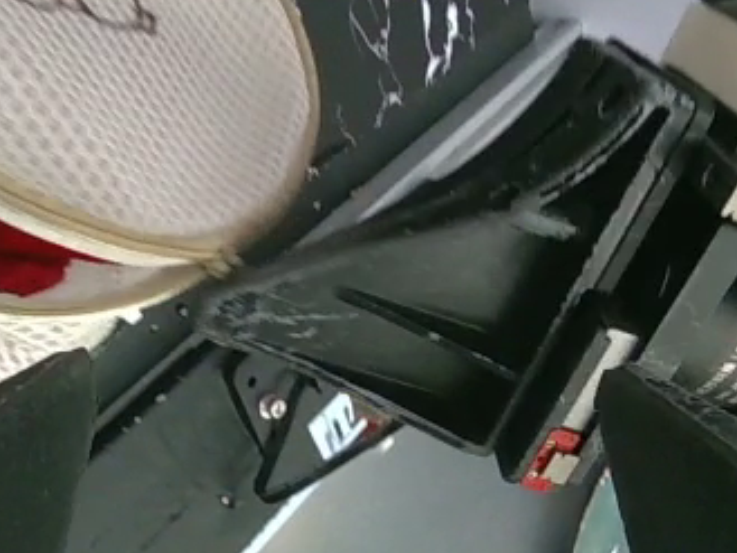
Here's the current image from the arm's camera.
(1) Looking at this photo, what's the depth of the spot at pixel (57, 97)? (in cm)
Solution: ~20.2 cm.
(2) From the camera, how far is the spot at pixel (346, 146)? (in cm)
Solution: ~49.8 cm.
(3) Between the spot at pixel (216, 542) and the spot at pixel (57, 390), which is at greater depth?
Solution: The spot at pixel (216, 542).
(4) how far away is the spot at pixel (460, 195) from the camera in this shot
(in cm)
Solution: ~21.0 cm.
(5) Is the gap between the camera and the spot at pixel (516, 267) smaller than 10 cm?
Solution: No.
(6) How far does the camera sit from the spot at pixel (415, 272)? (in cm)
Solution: ~20.8 cm.
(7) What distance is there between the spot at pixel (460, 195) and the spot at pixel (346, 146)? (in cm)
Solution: ~29.5 cm.
